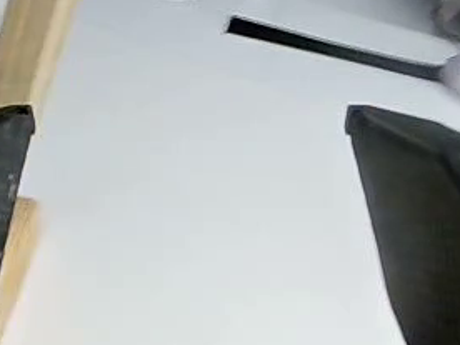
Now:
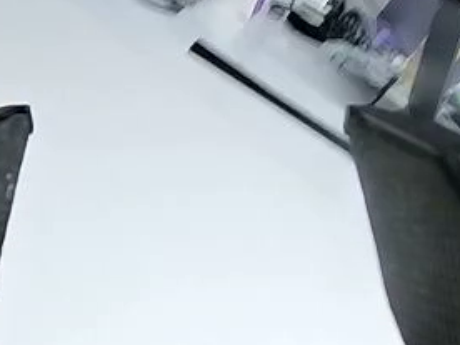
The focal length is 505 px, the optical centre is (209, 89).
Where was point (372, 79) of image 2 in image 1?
out of view
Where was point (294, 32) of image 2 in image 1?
out of view
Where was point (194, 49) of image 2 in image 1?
[231, 28]
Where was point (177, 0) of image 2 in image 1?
out of view
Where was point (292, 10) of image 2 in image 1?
out of view
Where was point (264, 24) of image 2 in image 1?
out of view
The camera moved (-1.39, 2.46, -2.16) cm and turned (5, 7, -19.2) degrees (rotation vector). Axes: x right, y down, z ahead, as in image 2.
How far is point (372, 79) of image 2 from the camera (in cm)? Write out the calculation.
In image 1: out of view, so can't triangulate
Depth by eye ≈ 92.6 cm
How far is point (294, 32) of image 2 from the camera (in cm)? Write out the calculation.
In image 1: out of view, so can't triangulate
Depth by eye ≈ 94.2 cm
